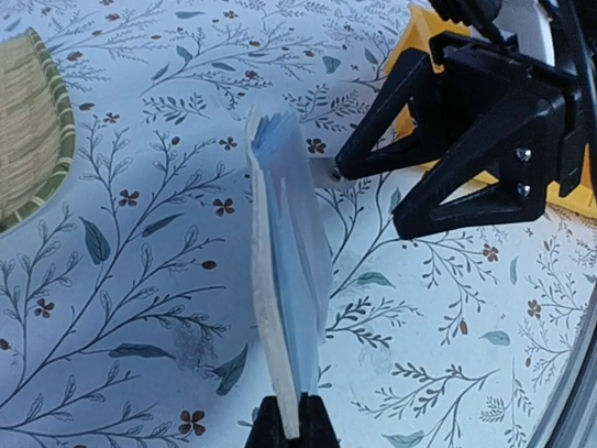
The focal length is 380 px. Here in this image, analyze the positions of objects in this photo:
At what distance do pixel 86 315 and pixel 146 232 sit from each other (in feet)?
0.20

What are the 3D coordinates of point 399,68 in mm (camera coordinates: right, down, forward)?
(54, -82, 184)

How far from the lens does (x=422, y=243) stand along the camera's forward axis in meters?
0.27

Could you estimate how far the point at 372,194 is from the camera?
0.28 metres

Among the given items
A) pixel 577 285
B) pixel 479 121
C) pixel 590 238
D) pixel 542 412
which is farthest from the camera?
pixel 590 238

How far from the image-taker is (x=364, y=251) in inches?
9.81

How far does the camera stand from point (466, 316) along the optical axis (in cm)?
24.5

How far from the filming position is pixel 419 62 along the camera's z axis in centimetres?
17.7

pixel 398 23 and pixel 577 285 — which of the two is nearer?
pixel 577 285

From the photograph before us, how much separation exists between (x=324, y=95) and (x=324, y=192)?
0.359 ft

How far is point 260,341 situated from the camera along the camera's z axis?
7.90 inches

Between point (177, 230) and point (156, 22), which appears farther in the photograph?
point (156, 22)

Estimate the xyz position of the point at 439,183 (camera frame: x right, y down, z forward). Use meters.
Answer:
(0.055, -0.016, 0.140)

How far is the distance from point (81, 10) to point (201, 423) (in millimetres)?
402

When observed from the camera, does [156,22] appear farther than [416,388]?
Yes

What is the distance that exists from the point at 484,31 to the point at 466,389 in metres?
0.21

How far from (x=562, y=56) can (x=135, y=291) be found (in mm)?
260

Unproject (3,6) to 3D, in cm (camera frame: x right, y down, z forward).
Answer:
(-34.0, -25.3, 28.9)

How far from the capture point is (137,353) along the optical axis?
17.8 centimetres

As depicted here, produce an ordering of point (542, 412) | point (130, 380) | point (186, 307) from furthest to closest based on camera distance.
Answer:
1. point (542, 412)
2. point (186, 307)
3. point (130, 380)

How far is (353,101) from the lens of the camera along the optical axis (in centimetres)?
33.0

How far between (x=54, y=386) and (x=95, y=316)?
0.151ft

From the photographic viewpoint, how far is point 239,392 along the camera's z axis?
7.20 inches
